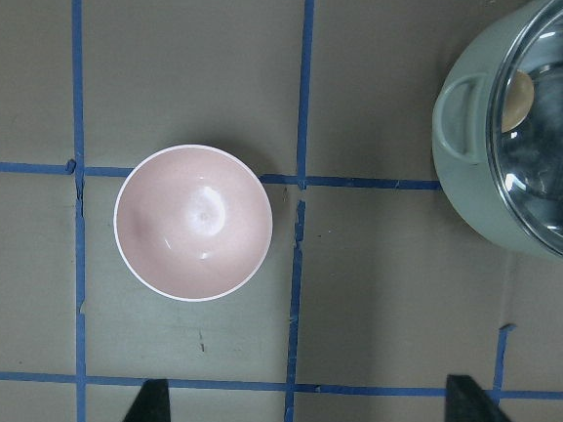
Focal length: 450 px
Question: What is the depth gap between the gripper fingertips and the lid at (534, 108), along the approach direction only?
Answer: 0.300 metres

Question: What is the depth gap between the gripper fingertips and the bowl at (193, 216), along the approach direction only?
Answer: 0.333 metres

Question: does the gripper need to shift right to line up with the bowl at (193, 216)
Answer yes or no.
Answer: No

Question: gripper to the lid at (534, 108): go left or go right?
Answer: Right

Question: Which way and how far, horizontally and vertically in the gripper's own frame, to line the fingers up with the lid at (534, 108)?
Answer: 0.250 metres right and 0.143 metres up

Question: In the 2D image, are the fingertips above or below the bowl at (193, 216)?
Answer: Below

